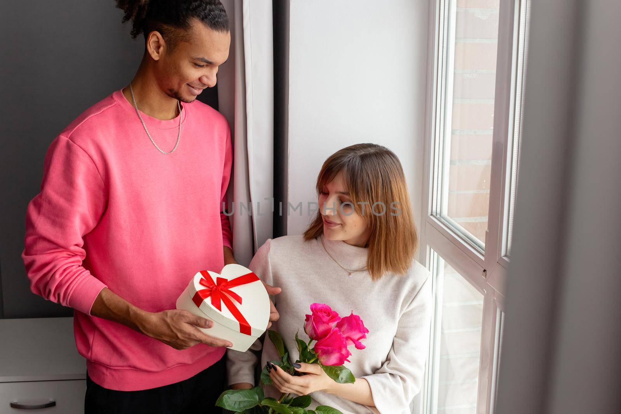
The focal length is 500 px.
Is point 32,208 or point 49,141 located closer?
point 32,208

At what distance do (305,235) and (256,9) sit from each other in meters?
0.63

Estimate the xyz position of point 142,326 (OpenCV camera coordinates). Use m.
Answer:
(-0.39, 0.28, 1.16)

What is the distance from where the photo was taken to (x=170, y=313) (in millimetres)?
1144

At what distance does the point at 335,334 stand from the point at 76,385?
3.46ft

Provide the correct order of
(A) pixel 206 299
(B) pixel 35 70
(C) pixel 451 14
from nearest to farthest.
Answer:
(A) pixel 206 299
(C) pixel 451 14
(B) pixel 35 70

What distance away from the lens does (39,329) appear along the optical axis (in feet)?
6.03

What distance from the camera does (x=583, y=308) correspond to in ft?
1.30

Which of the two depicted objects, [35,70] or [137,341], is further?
[35,70]

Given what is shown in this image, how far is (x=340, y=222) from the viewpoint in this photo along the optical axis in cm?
124

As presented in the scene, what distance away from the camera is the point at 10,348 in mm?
1699

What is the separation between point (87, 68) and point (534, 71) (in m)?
1.79

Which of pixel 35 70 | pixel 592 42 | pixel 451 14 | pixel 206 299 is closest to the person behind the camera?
pixel 592 42

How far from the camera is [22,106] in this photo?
1843 mm

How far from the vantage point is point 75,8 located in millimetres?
1795

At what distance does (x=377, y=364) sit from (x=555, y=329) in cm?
88

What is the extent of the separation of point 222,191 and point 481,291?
791 mm

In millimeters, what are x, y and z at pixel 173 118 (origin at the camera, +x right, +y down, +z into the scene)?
(-355, -229, 1292)

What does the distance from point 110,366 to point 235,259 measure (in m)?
0.44

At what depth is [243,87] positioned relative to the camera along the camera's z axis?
1416mm

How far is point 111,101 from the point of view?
3.99 feet

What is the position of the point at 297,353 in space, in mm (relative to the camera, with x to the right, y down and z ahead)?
(-33, 378, 1281)
